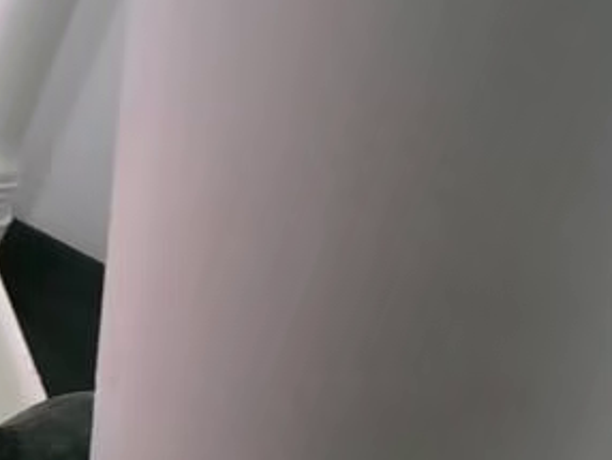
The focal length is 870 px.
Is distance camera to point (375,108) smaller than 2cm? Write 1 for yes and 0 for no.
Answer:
0
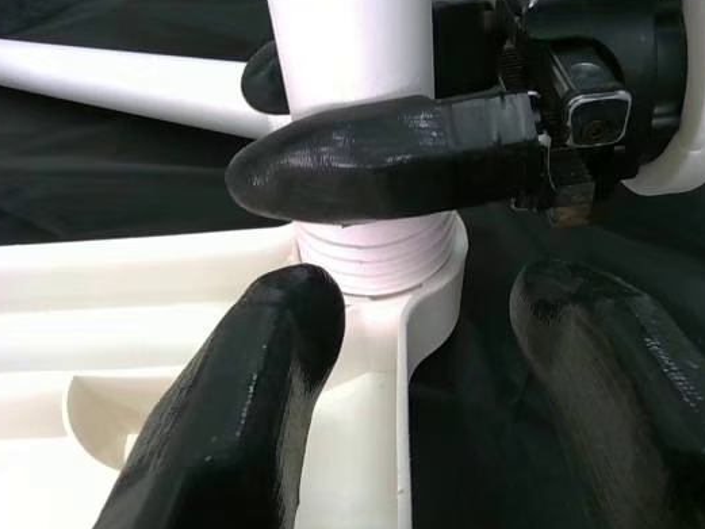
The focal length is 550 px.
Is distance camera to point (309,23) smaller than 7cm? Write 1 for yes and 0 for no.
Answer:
0
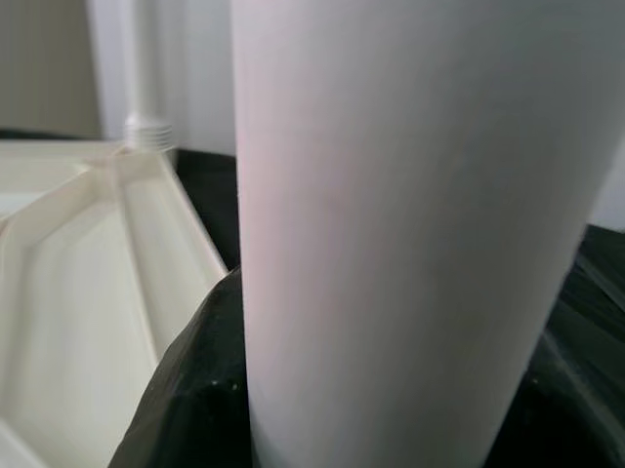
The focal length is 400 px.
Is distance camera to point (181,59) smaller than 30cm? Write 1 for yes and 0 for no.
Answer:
0
